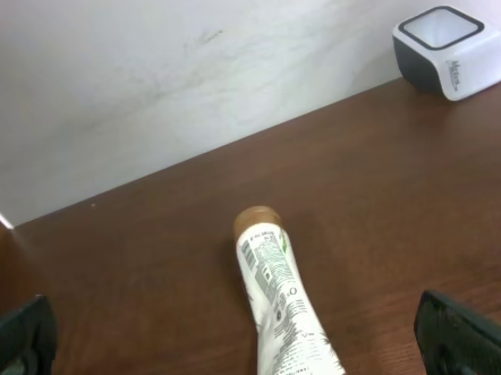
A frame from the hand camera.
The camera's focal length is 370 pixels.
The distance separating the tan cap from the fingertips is 24 centimetres.
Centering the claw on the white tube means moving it 4 centimetres right and 12 centimetres down.
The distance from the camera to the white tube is 21 centimetres.
